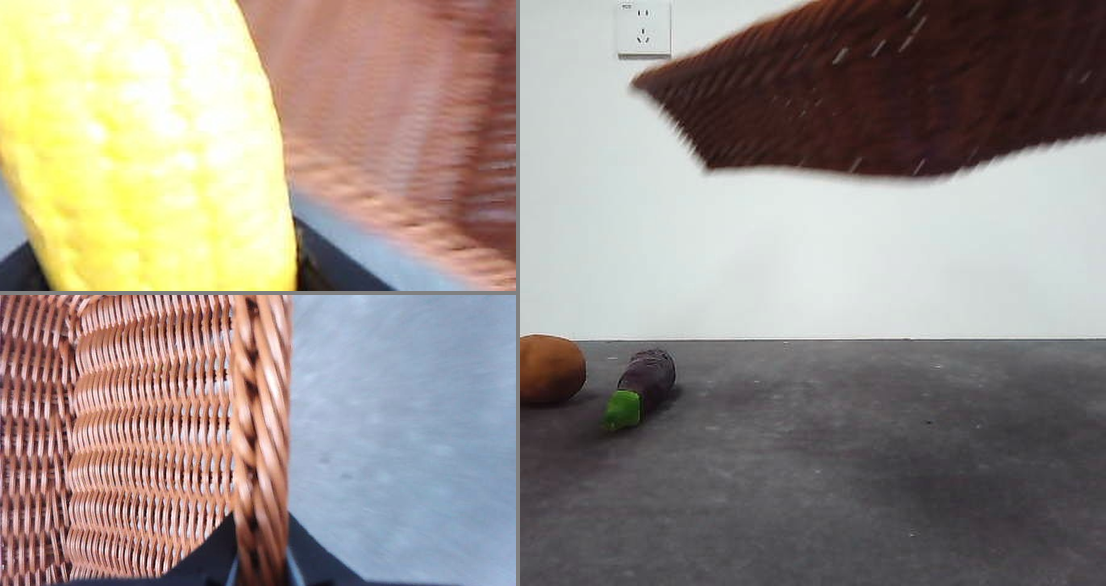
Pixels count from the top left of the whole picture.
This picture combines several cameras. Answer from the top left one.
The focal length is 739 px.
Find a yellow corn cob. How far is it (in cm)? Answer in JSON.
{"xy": [141, 190], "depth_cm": 8.7}
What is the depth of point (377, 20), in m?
0.42
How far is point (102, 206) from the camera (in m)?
0.09
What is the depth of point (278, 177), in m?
0.10
